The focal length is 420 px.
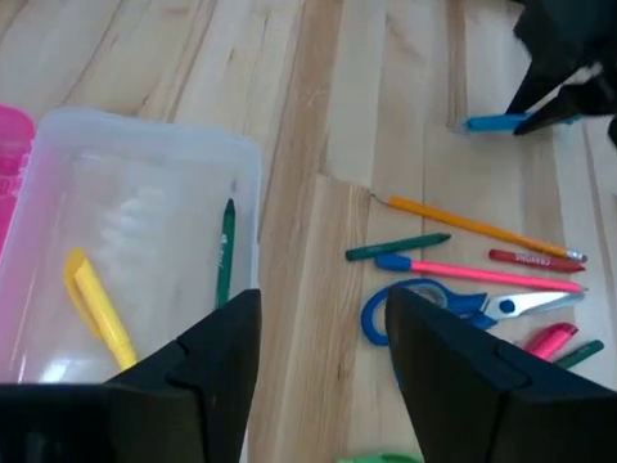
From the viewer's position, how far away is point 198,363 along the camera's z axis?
6.5 centimetres

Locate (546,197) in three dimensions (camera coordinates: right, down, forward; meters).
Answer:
(0.209, -0.030, 0.374)

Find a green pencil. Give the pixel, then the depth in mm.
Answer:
[224,251], 266 mm

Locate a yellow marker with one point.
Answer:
(95, 309)

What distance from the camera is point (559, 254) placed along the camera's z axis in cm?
34.7

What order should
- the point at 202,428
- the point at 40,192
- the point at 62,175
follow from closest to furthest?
1. the point at 202,428
2. the point at 40,192
3. the point at 62,175

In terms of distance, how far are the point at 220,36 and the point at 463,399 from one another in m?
0.349

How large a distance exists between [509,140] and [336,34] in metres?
0.186

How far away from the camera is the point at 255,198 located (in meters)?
0.288

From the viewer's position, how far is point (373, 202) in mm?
321

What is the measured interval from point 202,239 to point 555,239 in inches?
11.44

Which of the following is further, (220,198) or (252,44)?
(252,44)

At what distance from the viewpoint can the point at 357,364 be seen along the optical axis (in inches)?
10.59

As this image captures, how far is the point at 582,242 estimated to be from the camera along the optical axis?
36.5 centimetres

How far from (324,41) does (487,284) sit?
0.249m

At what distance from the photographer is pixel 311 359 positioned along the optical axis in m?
0.262

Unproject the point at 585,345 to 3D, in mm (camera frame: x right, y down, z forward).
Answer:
(208, 86, 321)

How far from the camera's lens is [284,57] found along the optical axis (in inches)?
13.97

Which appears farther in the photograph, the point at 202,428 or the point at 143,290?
the point at 143,290
